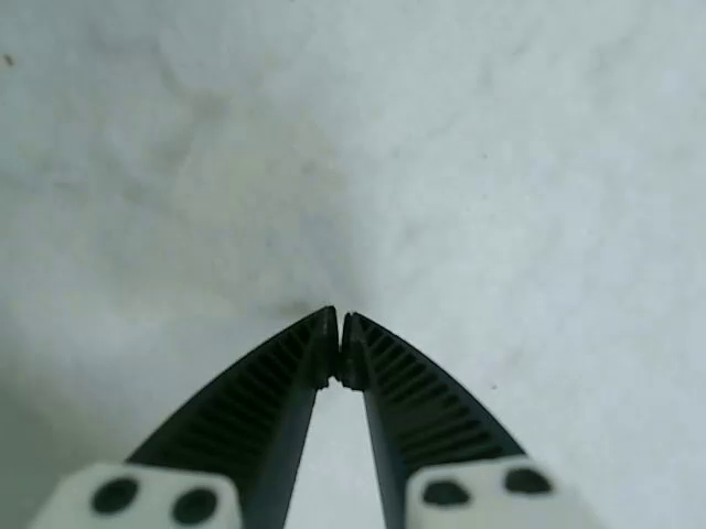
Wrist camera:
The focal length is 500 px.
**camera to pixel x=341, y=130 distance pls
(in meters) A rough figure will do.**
0.11 m or so.

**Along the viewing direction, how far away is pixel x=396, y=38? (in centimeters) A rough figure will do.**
Roughly 11 cm.

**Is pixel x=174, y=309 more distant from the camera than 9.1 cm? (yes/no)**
yes

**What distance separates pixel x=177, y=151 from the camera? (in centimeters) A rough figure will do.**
11 cm, roughly.

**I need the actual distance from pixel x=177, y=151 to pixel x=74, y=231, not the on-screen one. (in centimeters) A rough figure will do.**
Around 3 cm.

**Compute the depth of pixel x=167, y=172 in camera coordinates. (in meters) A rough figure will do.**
That's 0.11 m.

